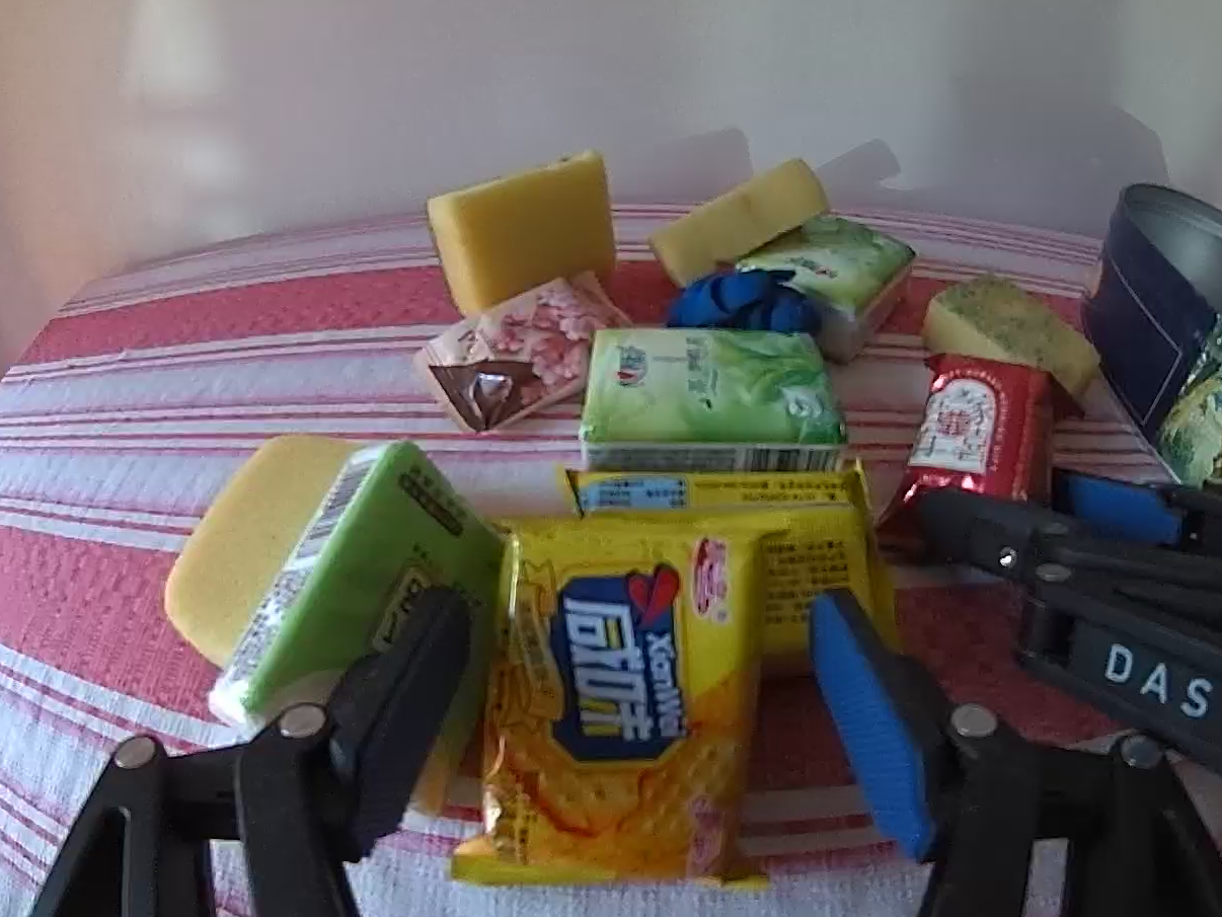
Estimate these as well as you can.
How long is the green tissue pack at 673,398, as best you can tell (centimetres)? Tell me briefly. Around 6.9 centimetres, longest side.
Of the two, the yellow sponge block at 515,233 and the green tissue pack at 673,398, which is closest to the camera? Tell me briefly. Looks like the green tissue pack.
